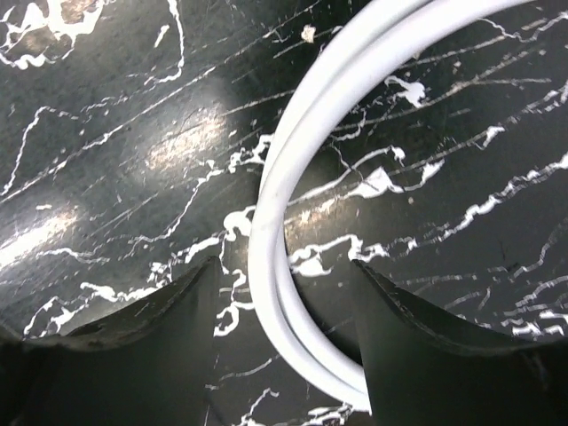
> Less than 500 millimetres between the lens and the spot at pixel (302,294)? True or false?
true
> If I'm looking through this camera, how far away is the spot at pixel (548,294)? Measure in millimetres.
about 220 millimetres
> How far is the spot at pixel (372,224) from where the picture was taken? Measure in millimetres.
about 196 millimetres
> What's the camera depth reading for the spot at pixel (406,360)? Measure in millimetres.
about 75 millimetres
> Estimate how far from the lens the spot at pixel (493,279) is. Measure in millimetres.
about 214 millimetres
